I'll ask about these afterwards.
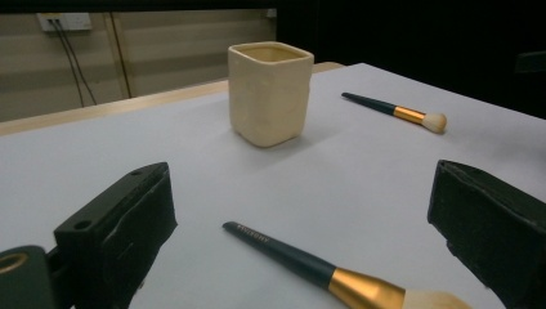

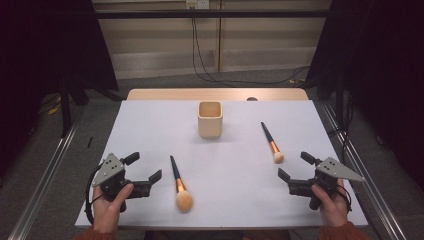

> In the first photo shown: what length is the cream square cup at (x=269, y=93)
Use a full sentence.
Measured end to end, the cream square cup at (x=269, y=93) is approximately 13.6 centimetres.
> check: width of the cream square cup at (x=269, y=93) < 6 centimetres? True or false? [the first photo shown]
False.
